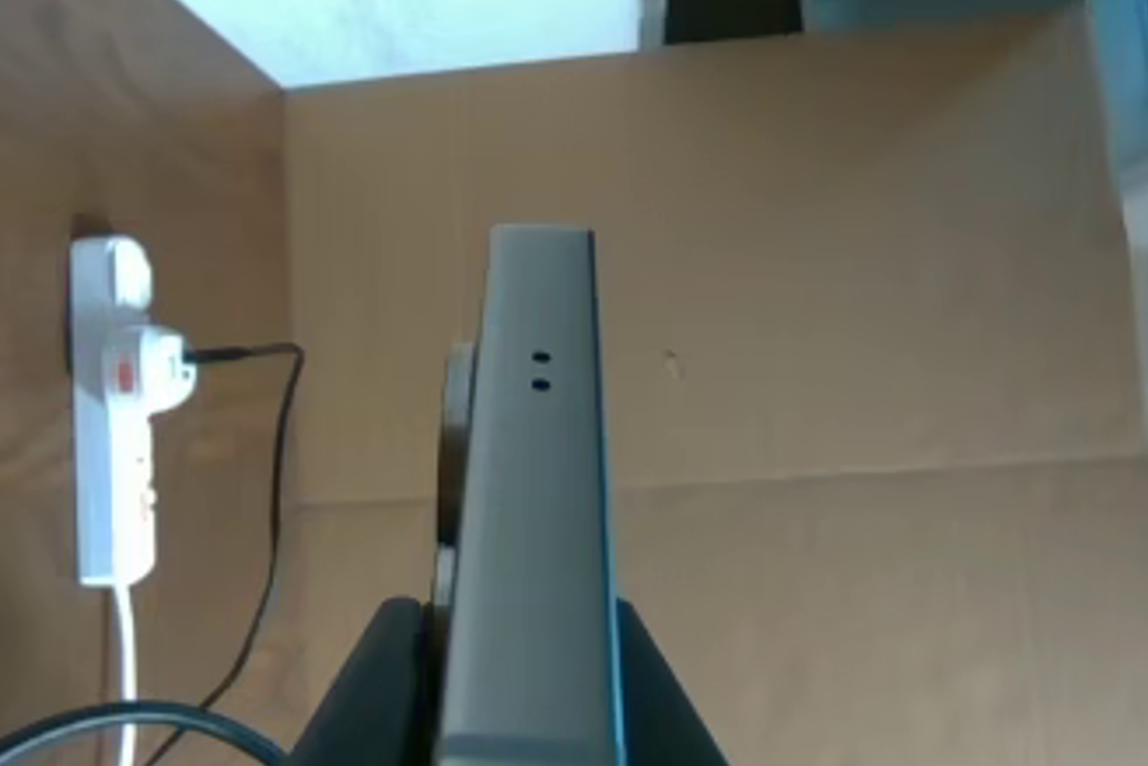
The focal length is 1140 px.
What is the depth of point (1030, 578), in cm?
96.1
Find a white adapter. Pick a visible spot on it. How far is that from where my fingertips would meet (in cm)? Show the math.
Where the fingertips would meet: at (501, 659), depth ~ 9.5 cm
White adapter: at (127, 355), depth ~ 66.2 cm
Ahead = object depth - fingertip depth = 66.2 - 9.5 = 56.7 cm
Right of the fingertips ~ -22.3 cm
Down from the fingertips ~ 2.3 cm
Distance = sqrt(ahead**2 + right**2 + down**2) = sqrt(56.7**2 + (-22.3)**2 + 2.3**2) = 61.0 cm
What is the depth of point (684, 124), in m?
1.063
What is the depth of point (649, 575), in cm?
101.7
